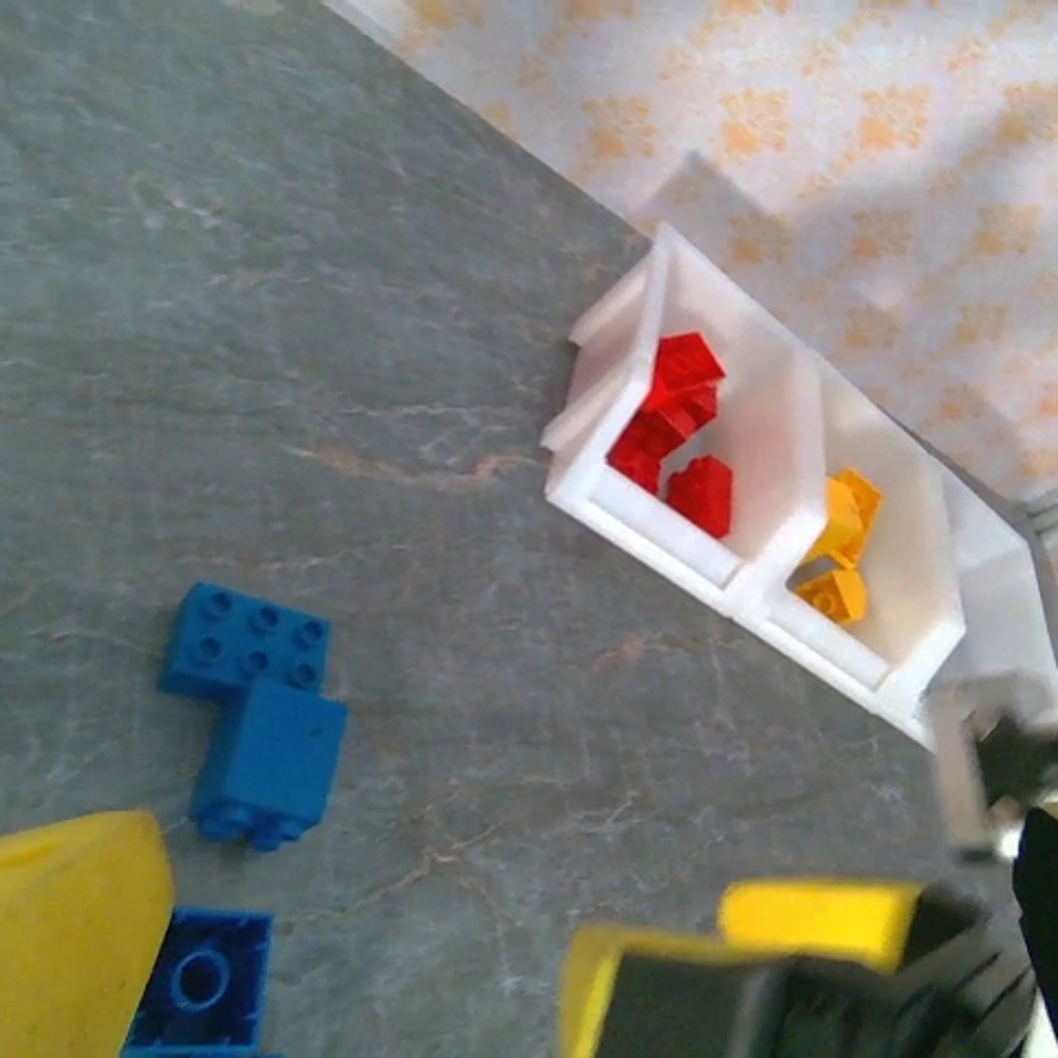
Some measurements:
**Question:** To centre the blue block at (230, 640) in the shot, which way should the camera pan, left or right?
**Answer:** left

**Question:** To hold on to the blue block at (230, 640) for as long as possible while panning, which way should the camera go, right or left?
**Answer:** left

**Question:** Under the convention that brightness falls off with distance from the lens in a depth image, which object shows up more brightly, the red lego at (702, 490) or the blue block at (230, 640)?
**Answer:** the blue block

